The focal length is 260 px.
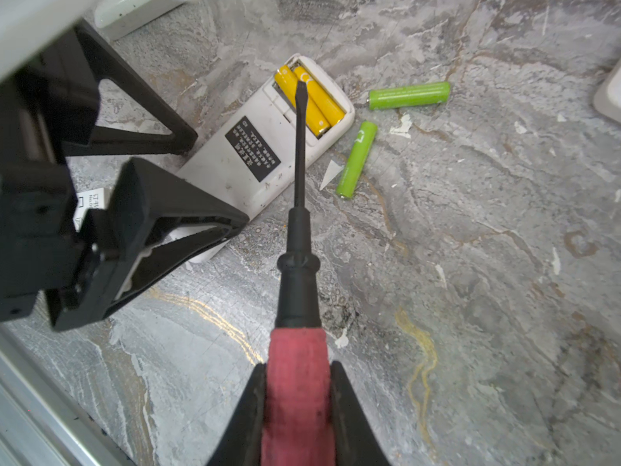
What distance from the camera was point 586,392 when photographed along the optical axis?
136 mm

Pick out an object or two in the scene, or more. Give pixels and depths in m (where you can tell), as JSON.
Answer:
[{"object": "green battery", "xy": [357, 159], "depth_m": 0.153}, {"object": "screwdriver", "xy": [299, 141]}, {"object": "grey veined table", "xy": [506, 262], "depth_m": 0.145}]

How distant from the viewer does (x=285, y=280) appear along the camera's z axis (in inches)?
3.56

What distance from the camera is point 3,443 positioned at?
0.616ft

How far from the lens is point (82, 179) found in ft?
0.630

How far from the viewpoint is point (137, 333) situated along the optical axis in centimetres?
17.6

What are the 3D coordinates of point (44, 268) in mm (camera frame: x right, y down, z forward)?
(-81, 10, 74)

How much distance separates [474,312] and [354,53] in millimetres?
160

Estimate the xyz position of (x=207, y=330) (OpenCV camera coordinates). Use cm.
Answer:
(-6.8, 6.0, 16.8)

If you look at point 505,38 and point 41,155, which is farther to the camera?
point 505,38

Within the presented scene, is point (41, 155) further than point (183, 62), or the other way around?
point (183, 62)

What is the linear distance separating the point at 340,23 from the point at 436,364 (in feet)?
0.662

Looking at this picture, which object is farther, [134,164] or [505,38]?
[505,38]

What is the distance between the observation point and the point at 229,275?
168 mm

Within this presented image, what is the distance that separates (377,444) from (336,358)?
0.094m

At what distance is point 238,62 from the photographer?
178mm

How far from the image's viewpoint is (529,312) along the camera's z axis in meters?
0.142

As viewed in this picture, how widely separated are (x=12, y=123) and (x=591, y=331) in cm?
23.7
